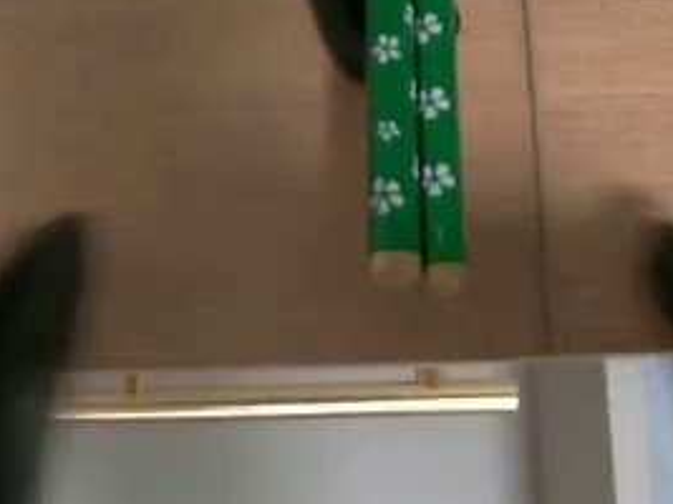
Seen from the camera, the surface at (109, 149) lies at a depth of 13.7 cm.
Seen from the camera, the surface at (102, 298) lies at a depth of 13.3 cm.
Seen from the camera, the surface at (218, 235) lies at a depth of 13.6 cm.
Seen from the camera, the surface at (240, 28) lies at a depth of 14.2 cm.
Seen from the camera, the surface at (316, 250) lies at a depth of 13.6 cm.
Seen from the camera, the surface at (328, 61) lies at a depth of 14.1 cm.
